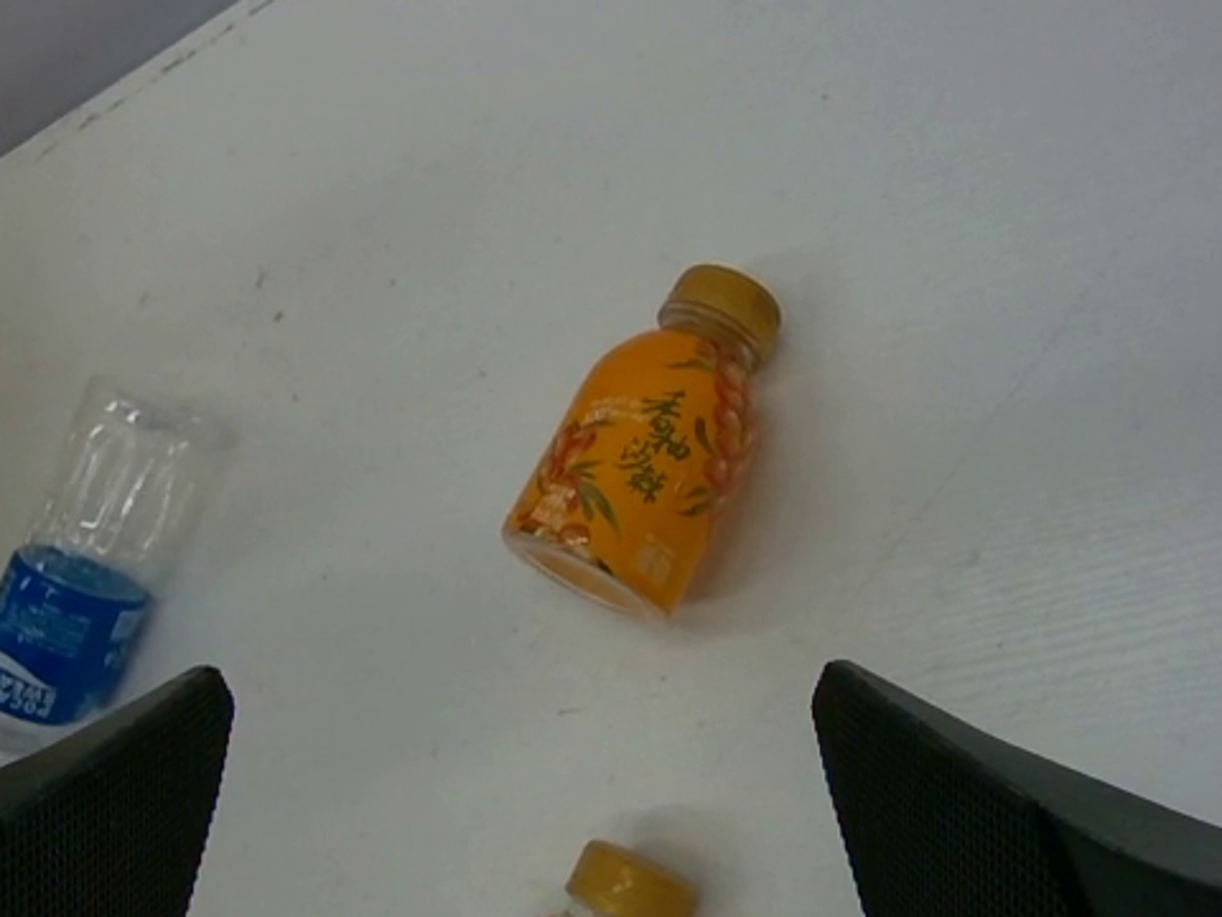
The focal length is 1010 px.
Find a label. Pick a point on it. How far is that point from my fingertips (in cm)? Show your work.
Where the fingertips would meet: at (522, 661), depth ~ 14.9 cm
Label: at (67, 615), depth ~ 46.4 cm
Ahead = object depth - fingertip depth = 46.4 - 14.9 = 31.5 cm
Right of the fingertips ~ -21.5 cm
Down from the fingertips ~ 1.7 cm
Straight-line distance = sqrt(ahead**2 + right**2 + down**2) = sqrt(31.5**2 + (-21.5)**2 + 1.7**2) = 38.2 cm
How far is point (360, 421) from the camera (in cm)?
45.8
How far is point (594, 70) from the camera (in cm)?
42.9
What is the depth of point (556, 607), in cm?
39.0
